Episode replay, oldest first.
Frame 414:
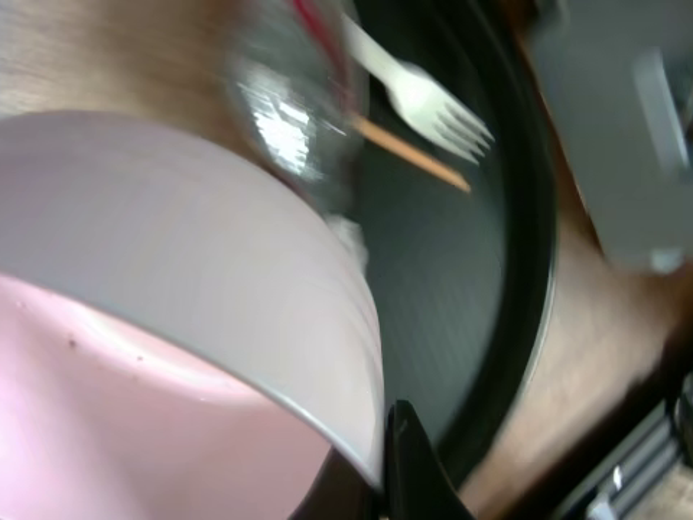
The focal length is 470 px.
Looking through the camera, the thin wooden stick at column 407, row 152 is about 24.3 cm away.
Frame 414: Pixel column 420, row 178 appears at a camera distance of 24.9 cm.
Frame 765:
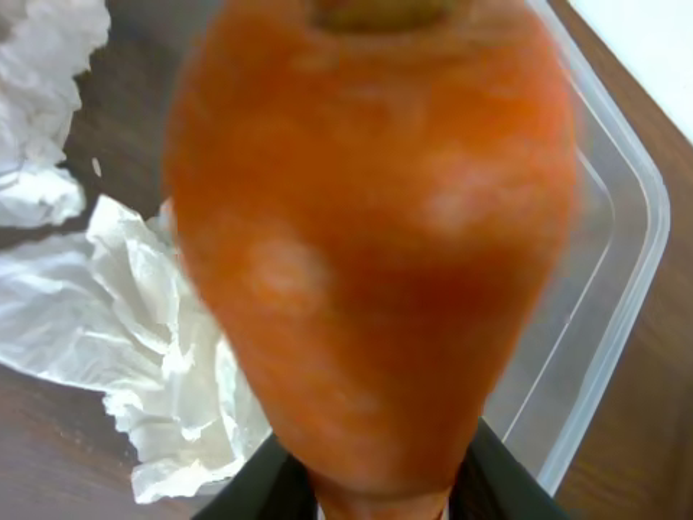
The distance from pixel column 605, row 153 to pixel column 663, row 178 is 5.7 cm.
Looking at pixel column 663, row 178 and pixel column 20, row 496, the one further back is pixel column 663, row 178.
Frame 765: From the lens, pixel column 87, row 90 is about 17.2 cm away.
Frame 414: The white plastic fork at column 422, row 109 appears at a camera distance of 23.7 cm.
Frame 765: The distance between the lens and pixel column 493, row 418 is 22.9 cm.
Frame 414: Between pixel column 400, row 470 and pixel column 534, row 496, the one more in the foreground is pixel column 400, row 470.
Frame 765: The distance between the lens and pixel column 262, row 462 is 7.0 cm.
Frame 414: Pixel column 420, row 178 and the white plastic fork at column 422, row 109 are 3.5 cm apart.
